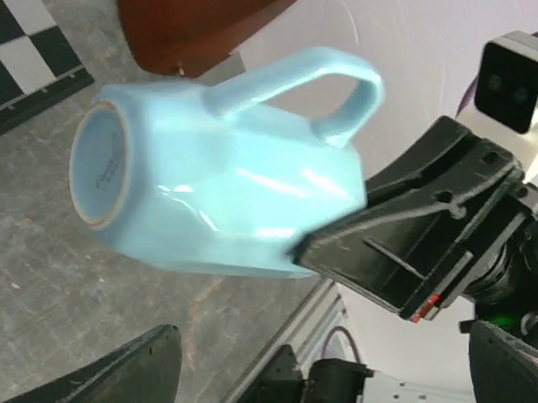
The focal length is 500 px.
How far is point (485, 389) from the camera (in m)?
0.132
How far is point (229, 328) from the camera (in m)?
0.617
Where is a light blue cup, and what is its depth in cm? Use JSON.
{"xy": [210, 176], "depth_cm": 18.1}
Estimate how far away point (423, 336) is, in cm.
88.9
